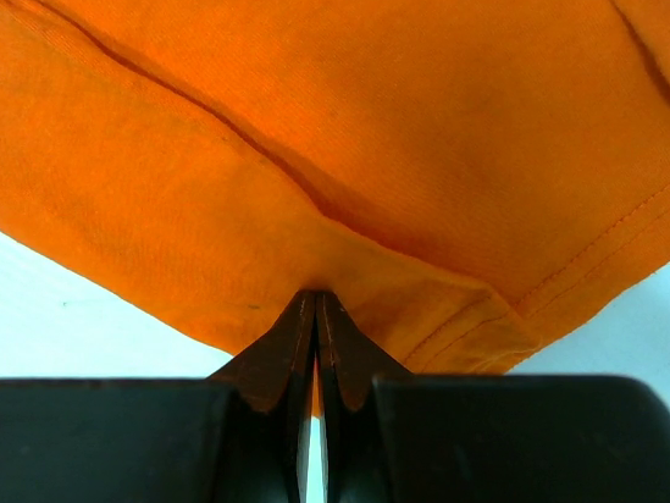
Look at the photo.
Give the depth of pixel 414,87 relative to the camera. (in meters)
I'd say 0.118m.
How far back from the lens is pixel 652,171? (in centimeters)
The depth is 12.8cm.
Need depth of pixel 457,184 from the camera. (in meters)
0.131m from the camera.
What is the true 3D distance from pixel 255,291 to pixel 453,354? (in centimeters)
Just about 6.4cm.
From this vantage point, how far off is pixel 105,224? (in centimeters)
It's roughly 13.3cm from the lens.
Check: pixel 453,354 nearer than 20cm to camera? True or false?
true
